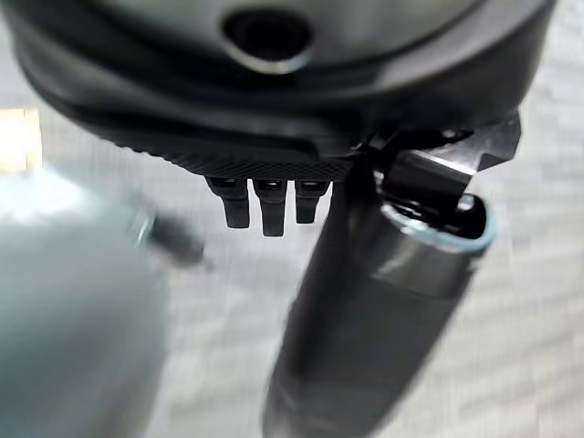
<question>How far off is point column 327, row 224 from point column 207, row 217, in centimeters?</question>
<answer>approximately 50.2 cm</answer>
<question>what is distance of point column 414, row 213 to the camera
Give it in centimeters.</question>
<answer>approximately 7.1 cm</answer>
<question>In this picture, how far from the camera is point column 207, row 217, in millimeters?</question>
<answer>approximately 547 mm</answer>
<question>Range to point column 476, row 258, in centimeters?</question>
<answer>approximately 7.1 cm</answer>
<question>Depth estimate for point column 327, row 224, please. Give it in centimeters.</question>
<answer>approximately 8.7 cm</answer>
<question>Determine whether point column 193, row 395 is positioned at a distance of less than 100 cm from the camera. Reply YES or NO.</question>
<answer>YES</answer>
